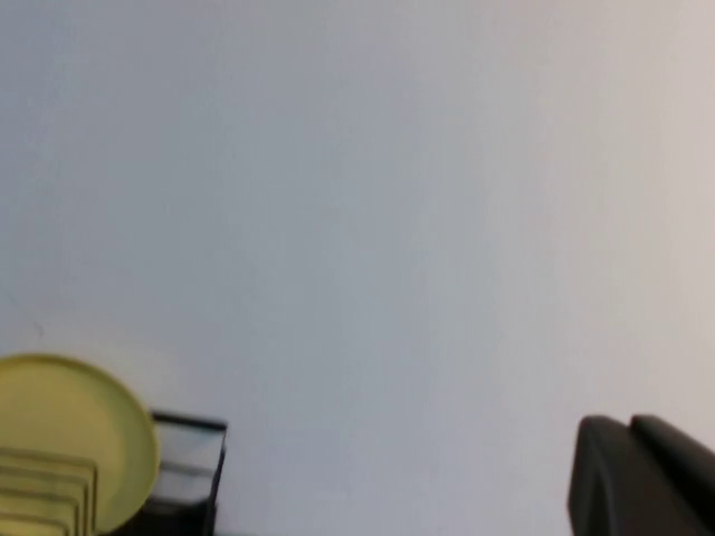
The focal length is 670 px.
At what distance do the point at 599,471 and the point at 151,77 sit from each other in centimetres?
46.5

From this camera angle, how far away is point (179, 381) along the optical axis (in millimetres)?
491

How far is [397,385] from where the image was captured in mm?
507

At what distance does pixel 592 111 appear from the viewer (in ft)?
1.724

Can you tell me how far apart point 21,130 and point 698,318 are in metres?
0.526

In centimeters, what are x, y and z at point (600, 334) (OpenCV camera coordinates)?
(19.4, 4.5, 52.4)

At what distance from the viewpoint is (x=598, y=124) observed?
0.526 m

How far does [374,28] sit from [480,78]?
0.292 feet

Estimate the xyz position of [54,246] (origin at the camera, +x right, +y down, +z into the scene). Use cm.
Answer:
(-20.9, -2.1, 48.4)

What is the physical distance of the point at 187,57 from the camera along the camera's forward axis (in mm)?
496

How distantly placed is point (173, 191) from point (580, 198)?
1.010 ft

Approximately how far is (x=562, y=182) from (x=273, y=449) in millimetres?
299

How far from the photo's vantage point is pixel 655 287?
0.528m

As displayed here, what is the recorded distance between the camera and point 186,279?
0.493 meters

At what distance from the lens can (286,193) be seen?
0.501m

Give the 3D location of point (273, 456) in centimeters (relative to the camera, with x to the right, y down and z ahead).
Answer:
(-5.6, 13.4, 50.1)

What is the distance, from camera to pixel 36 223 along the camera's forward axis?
48.4cm

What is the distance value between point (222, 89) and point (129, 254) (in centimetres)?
13.8
